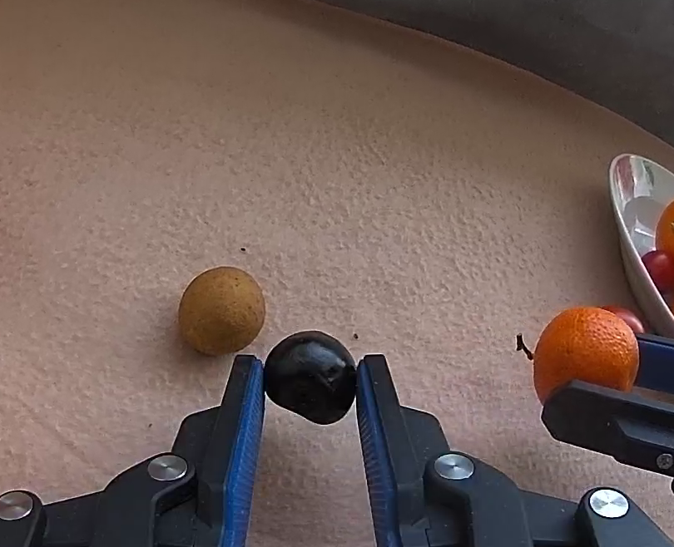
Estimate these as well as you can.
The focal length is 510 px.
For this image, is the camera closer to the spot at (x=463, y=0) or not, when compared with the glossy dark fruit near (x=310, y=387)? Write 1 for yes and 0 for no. 0
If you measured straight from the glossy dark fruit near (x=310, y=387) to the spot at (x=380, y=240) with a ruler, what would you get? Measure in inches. 3.7 inches
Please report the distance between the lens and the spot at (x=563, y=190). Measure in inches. 10.9 inches
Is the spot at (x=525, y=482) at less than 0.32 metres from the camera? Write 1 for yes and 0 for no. 1
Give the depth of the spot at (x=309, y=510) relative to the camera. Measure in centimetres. 13.0 centimetres
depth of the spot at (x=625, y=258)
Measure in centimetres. 23.5 centimetres
